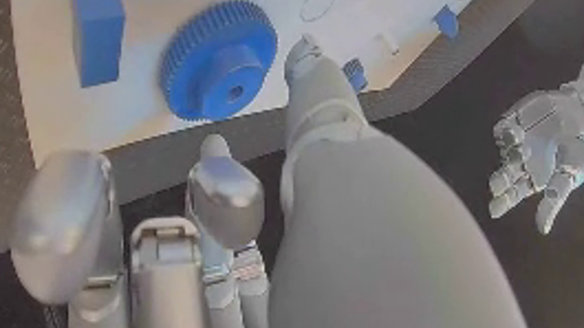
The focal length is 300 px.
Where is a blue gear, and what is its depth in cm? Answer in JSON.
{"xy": [217, 64], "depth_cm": 12.0}
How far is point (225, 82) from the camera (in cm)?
12.5
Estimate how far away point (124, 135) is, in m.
0.143
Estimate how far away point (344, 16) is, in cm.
18.5
